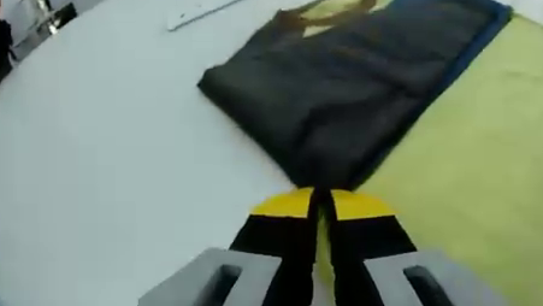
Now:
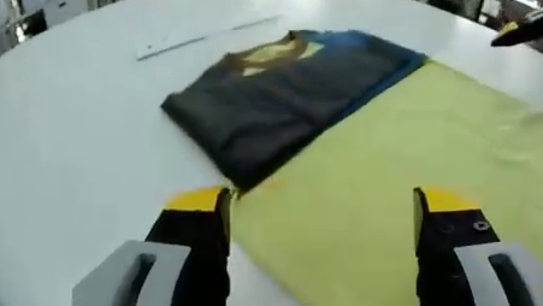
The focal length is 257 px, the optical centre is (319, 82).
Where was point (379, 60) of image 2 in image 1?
[467, 12]
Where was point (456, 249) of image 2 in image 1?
on the gripper
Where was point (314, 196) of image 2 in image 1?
[429, 206]
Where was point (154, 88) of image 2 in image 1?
[189, 63]
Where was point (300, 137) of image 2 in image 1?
[398, 118]
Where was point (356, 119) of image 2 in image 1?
[461, 87]
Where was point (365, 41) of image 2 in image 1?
out of view
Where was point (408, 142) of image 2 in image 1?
[523, 117]
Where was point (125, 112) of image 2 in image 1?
[153, 98]
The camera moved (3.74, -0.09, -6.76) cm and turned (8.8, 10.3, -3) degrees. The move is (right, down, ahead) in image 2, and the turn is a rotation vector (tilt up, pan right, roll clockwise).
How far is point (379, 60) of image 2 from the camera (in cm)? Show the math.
Match in image 1: (467, 12)
Lens distortion: too large to triangulate
Depth by eye ≈ 36.3 cm
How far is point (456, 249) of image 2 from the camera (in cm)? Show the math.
Match in image 1: it moves with the camera, so can't triangulate
Depth by eye ≈ 6.0 cm
